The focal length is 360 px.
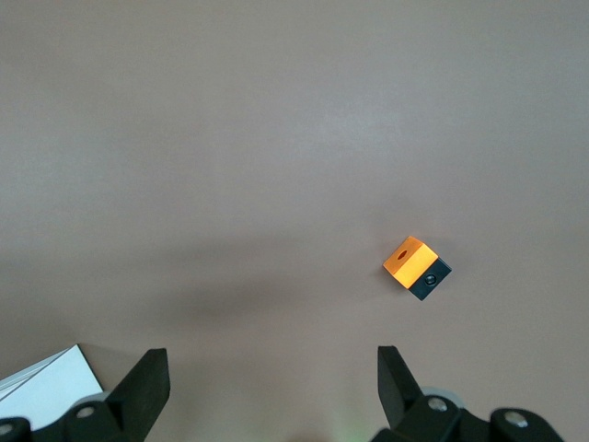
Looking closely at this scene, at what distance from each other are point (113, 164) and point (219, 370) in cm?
42.5

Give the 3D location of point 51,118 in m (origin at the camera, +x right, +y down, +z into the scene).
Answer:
(-0.428, -0.181, 0.614)

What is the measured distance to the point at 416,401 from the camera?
112mm

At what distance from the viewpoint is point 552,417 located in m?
0.673

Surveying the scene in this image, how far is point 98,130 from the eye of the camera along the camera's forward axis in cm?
61.6

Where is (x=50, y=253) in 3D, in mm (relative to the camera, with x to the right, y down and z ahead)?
(-452, 57, 646)

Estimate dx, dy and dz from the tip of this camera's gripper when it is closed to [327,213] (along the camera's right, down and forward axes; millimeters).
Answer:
(64, -76, 464)

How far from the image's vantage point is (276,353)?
666 mm

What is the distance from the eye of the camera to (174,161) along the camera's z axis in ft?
2.038

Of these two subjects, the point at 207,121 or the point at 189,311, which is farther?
the point at 189,311

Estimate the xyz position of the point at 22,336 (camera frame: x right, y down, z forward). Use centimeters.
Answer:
(-52.0, 21.6, 66.8)

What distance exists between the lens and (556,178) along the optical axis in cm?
61.2

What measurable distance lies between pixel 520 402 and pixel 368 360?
0.994ft

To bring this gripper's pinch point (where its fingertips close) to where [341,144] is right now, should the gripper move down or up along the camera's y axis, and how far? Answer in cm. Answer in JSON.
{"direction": "up", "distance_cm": 19.4}

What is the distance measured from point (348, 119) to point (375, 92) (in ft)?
0.205

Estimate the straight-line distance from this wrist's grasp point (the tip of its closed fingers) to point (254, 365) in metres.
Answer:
0.552

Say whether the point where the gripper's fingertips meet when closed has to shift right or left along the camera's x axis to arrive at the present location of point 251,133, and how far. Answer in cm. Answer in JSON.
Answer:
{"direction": "left", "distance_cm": 6.7}

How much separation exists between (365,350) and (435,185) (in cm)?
32.6

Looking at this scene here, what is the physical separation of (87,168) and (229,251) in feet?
0.952

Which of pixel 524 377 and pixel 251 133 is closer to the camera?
pixel 251 133

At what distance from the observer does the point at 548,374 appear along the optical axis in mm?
661

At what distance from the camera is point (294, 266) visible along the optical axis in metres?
0.643

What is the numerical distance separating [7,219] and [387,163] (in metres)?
0.688

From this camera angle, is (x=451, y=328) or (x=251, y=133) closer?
(x=251, y=133)

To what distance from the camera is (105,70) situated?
23.69 inches
